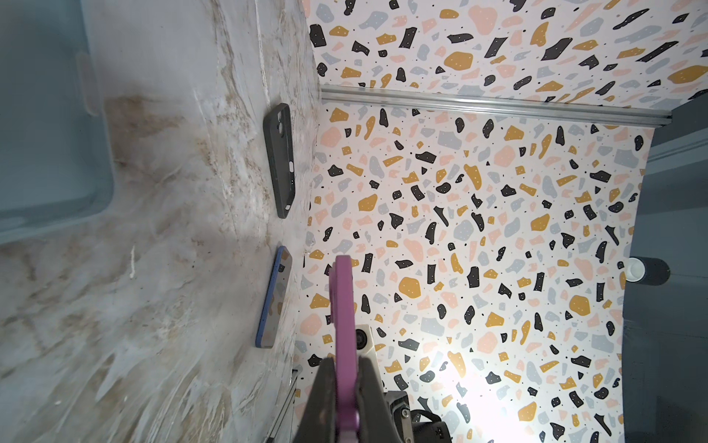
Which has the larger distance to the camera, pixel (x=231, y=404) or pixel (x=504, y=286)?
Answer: pixel (x=504, y=286)
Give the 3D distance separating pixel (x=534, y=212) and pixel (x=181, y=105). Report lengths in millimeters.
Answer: 844
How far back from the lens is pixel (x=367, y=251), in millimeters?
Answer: 699
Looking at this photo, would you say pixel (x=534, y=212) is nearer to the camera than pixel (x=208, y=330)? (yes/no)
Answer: No.
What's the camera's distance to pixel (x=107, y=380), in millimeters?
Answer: 135
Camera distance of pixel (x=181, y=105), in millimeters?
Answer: 170
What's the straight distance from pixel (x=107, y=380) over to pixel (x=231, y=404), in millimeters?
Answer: 193
